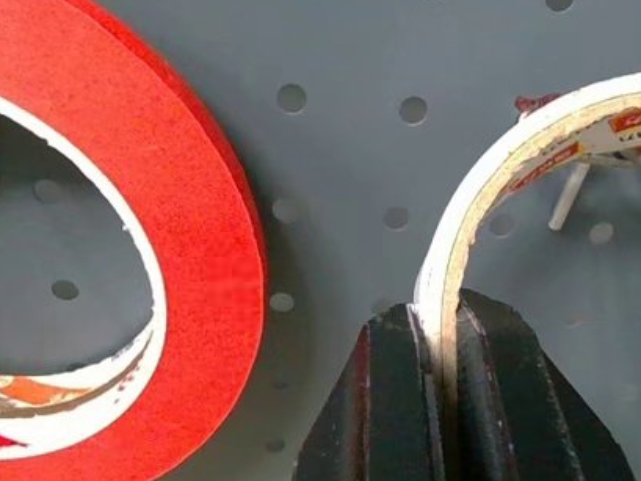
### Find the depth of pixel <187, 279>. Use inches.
4.9 in

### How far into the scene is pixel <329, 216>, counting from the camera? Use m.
0.141 m

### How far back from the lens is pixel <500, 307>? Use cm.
7.9 cm

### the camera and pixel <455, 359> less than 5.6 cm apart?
nope

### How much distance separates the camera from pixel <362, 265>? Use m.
0.147 m

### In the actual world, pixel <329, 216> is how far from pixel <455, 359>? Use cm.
6.6 cm

